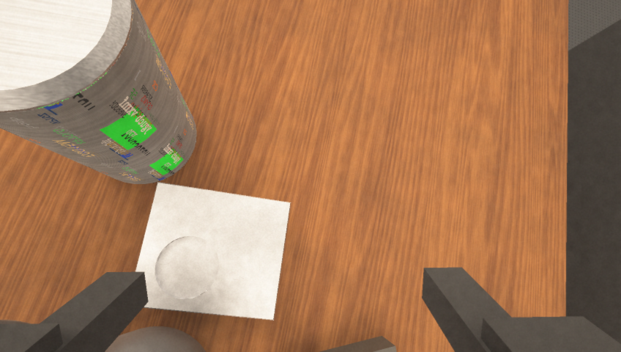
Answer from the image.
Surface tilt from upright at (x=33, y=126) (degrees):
0
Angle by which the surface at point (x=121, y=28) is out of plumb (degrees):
45
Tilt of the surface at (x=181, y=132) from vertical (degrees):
0
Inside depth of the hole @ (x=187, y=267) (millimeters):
4
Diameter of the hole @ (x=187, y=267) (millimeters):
34
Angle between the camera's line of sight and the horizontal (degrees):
74
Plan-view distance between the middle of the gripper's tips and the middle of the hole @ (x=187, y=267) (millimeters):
47
